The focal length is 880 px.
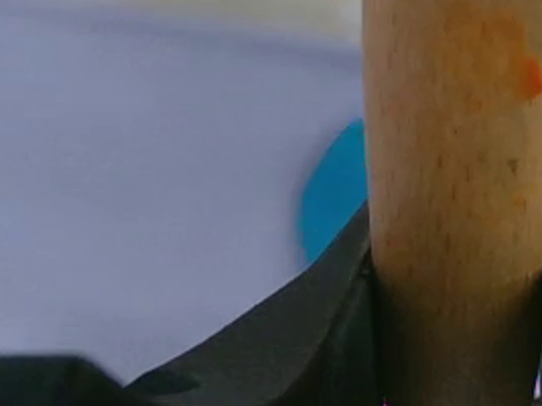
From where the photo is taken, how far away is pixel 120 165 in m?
0.254

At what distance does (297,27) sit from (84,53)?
5.9cm

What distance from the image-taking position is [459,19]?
8.6 centimetres

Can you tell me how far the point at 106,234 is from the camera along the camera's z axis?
0.824 ft

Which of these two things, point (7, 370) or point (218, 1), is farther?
point (218, 1)

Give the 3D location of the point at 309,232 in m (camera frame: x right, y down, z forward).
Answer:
(0.011, 0.008, 0.249)

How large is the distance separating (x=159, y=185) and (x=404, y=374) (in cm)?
15.0

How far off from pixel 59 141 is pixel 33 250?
0.030m

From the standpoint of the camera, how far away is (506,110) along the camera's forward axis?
92 millimetres

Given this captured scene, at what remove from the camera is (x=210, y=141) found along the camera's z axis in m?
0.255

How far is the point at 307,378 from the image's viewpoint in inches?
3.10

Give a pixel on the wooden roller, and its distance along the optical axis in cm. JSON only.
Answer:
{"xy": [465, 120], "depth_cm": 9.3}

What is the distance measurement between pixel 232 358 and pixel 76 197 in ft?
0.571

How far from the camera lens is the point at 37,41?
10.20 inches

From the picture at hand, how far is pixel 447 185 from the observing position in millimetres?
98

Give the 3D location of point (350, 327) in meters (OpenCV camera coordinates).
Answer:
(0.009, 0.013, 0.095)
